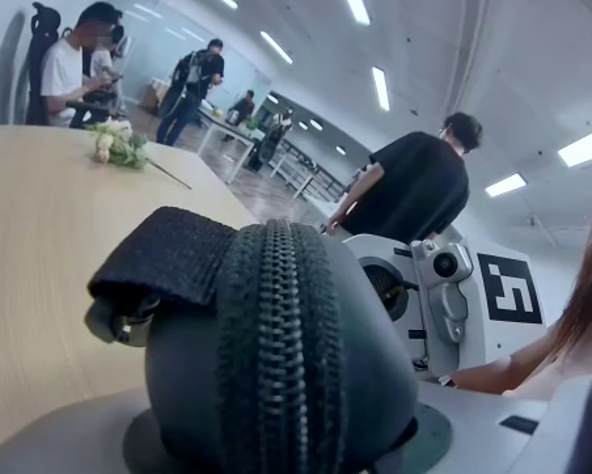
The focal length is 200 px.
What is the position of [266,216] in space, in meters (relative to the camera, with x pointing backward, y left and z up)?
(-2.728, 0.403, 0.285)

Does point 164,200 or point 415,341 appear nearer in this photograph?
point 415,341

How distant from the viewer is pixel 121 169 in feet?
1.323

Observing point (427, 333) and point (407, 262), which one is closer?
point (427, 333)

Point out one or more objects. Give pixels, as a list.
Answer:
- black glasses case (286, 331)
- small metal ring (130, 320)
- black fabric strap (165, 257)
- zipper (282, 372)

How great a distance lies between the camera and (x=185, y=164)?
667mm

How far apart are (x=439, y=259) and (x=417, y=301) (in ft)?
0.102

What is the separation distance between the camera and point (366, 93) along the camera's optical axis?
3.920 meters

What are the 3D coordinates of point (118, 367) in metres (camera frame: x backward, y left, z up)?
(-0.142, 0.199, -0.137)

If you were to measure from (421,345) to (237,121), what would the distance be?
3.367 metres

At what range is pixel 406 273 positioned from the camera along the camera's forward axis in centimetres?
12.4

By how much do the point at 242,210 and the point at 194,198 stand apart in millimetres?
176

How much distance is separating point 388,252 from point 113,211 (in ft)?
1.484

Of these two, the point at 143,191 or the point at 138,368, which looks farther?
the point at 143,191

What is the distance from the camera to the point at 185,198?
0.500 metres

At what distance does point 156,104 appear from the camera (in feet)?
10.488

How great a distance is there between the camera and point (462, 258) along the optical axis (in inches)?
4.07

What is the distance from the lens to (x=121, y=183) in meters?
0.369
